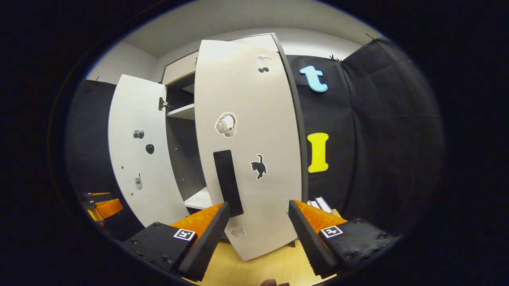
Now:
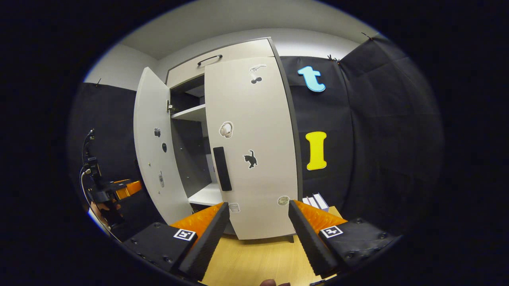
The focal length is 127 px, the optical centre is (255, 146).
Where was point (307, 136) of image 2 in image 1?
[309, 137]
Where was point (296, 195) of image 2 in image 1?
[300, 198]
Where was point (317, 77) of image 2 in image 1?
[319, 76]
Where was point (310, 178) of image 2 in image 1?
[312, 180]
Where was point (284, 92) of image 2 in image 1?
[290, 89]
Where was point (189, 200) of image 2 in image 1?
[184, 204]
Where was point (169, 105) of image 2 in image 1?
[164, 103]
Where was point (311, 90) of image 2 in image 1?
[313, 89]
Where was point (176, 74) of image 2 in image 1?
[173, 69]
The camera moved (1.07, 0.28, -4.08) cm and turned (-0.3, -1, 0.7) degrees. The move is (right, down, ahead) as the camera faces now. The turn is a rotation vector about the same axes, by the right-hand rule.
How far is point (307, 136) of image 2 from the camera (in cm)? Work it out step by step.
Match in image 1: (309, 137)
Lens distortion: small
Corrected for the turn = (309, 137) rotated by (0.3, 1, -0.7) degrees = (312, 136)
Shift in x = 312 - 307 = 5 px, too small to triangulate
Estimated depth ≈ 87.1 cm
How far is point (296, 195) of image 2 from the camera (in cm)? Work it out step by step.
Match in image 1: (300, 198)
Lens distortion: too large to triangulate
Estimated depth ≈ 38.5 cm
